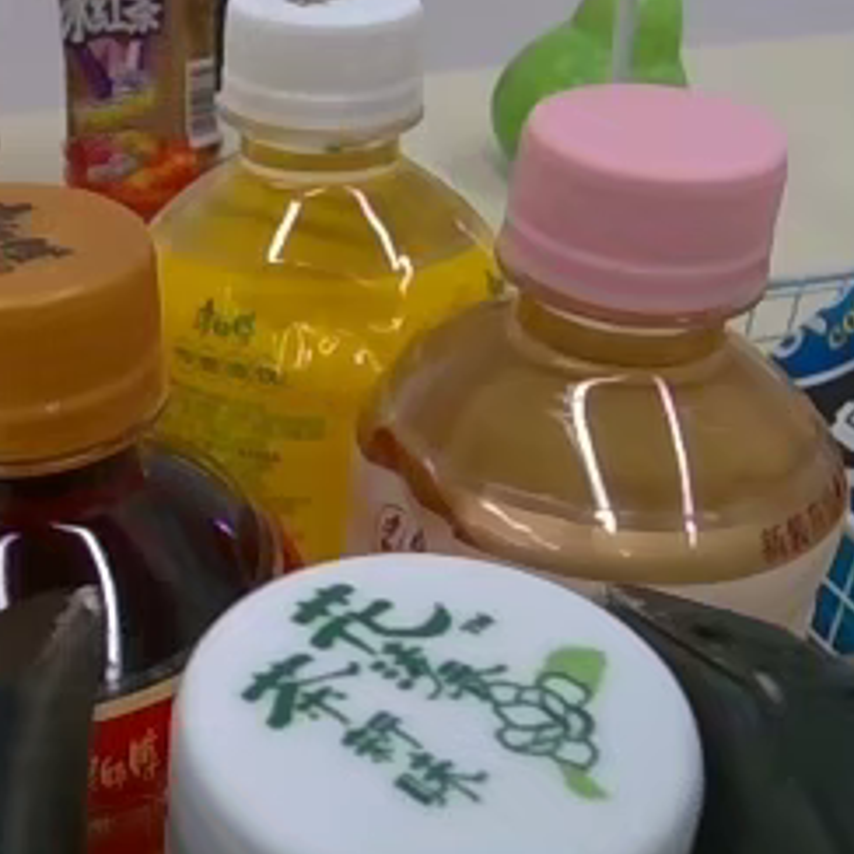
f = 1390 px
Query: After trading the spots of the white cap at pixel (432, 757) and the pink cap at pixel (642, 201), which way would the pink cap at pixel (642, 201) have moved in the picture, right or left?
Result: Left
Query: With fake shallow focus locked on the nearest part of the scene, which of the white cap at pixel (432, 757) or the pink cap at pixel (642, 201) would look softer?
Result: The pink cap
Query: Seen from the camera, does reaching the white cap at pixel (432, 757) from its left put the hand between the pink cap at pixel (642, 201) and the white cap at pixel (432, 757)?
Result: No
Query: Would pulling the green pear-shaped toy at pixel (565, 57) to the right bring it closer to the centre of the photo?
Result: No
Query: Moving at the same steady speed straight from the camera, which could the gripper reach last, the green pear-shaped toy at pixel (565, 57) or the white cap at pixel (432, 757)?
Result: The green pear-shaped toy
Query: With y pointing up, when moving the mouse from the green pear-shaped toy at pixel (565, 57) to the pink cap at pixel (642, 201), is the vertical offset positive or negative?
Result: Negative
